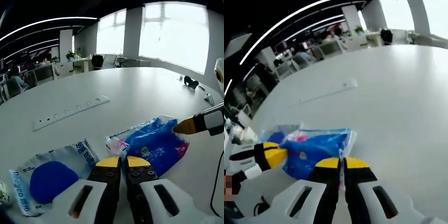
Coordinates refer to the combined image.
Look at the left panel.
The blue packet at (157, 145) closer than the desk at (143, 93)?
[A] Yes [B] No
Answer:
[A]
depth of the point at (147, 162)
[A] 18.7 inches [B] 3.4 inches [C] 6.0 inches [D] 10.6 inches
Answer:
[B]
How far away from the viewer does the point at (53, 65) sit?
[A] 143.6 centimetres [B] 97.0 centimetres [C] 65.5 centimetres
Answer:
[A]
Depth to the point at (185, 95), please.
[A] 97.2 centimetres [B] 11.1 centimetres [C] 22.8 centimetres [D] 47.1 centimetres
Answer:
[D]
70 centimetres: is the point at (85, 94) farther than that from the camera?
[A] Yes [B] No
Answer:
[B]
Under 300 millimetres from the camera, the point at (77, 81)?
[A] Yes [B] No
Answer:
[B]
